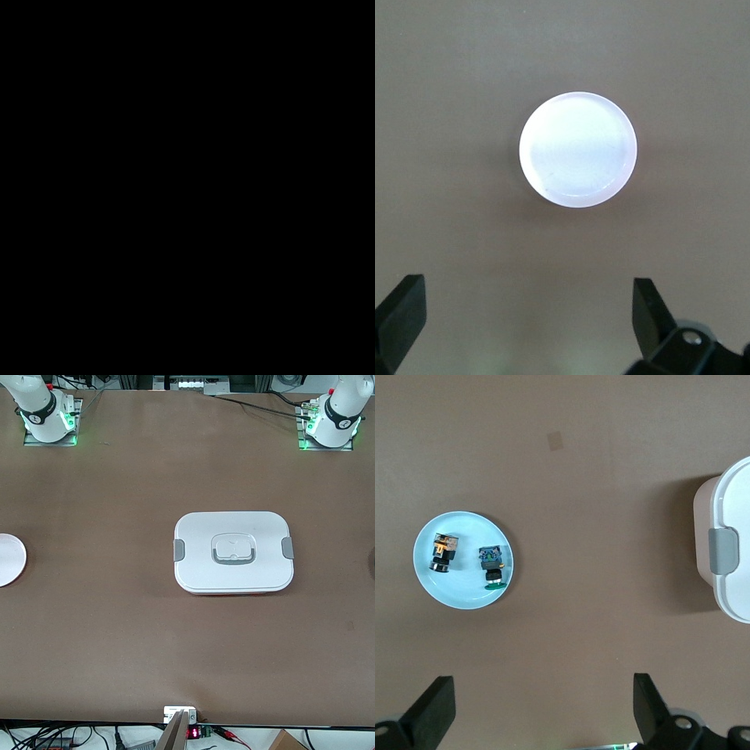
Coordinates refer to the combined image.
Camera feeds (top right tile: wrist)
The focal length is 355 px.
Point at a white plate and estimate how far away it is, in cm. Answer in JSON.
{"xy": [578, 149], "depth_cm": 56.8}
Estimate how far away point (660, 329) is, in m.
0.114
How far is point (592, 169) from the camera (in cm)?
57.2
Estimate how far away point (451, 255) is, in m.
0.608
